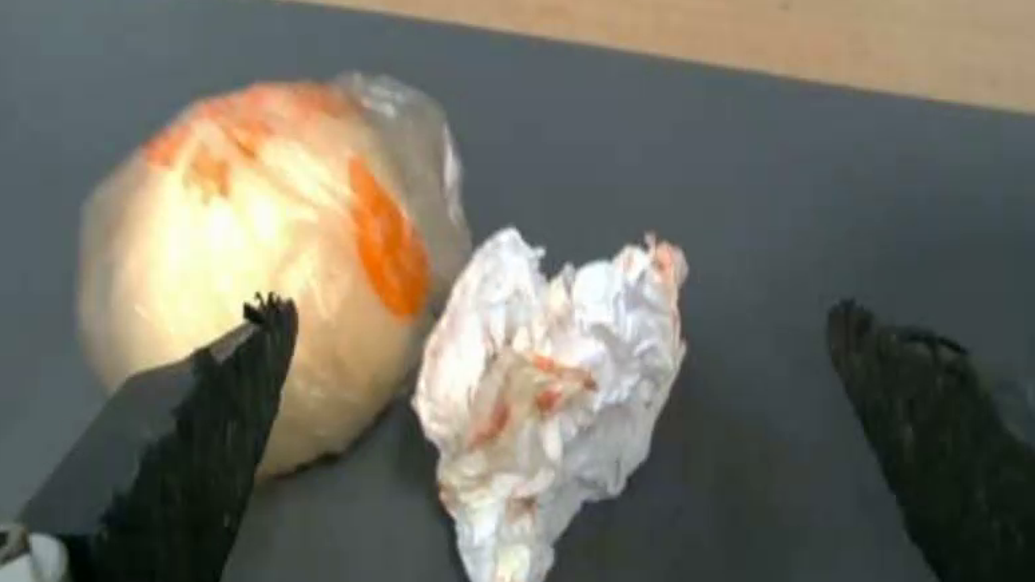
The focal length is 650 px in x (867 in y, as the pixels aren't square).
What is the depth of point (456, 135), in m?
0.247
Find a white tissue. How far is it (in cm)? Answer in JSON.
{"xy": [543, 385], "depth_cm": 12.9}
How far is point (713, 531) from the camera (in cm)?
16.6
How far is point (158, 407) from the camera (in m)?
0.089
